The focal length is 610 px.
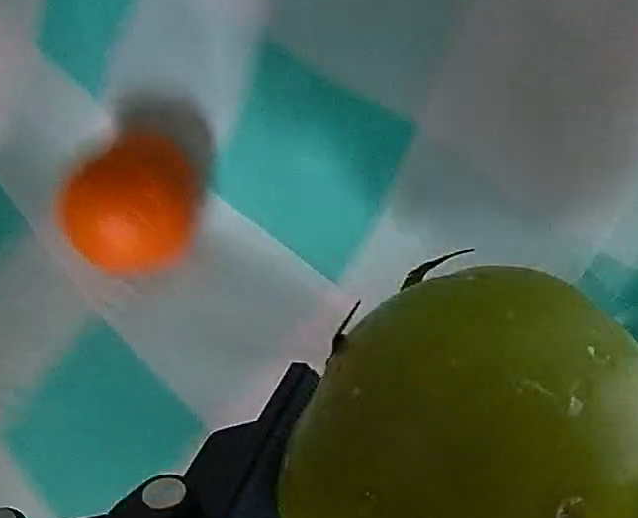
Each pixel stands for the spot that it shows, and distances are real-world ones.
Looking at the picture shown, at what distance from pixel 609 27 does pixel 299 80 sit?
0.292ft

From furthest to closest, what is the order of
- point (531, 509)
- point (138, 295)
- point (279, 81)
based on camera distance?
1. point (138, 295)
2. point (279, 81)
3. point (531, 509)

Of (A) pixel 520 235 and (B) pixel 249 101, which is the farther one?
(B) pixel 249 101

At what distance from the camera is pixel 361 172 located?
0.567ft

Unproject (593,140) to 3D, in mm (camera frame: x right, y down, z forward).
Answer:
(62, -27, 128)

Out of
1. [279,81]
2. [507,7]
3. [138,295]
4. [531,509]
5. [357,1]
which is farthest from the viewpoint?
[138,295]

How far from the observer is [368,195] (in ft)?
0.575

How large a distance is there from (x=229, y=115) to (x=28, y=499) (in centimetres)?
13.9

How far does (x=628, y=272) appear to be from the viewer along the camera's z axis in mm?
139

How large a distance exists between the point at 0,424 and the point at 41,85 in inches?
5.30

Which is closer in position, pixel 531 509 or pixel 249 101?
pixel 531 509

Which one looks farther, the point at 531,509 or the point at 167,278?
the point at 167,278

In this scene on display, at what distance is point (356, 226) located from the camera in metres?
0.181

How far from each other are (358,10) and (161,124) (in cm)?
8.8

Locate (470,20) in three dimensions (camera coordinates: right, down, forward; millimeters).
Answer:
(34, -56, 132)

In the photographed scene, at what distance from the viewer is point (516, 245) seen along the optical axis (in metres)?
0.155

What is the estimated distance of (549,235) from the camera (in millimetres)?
147

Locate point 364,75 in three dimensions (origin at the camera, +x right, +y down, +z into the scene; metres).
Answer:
(0.011, -0.049, 0.158)

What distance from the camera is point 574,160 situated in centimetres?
13.3

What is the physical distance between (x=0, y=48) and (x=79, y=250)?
13.0 cm

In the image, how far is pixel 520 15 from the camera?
0.124m

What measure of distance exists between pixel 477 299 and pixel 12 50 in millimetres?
243

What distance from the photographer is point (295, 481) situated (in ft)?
0.288
